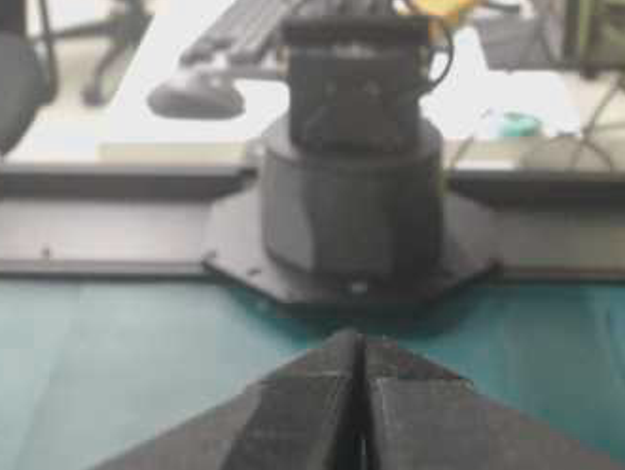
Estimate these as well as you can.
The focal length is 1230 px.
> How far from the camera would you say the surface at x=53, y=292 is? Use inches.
31.7 inches.
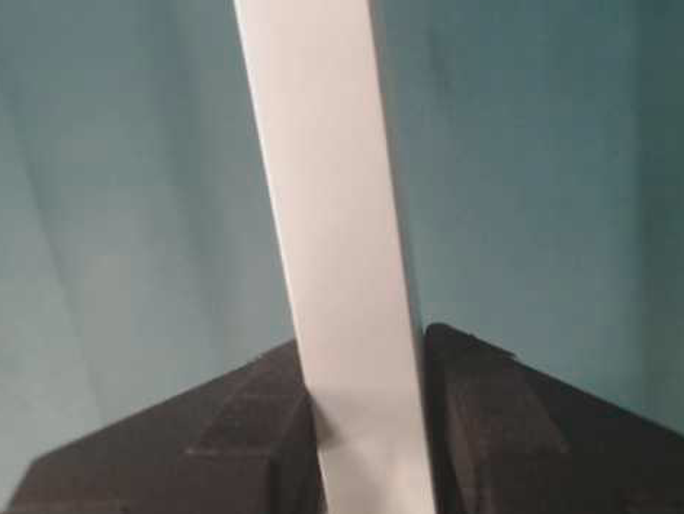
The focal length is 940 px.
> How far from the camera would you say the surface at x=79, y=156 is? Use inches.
18.4 inches.
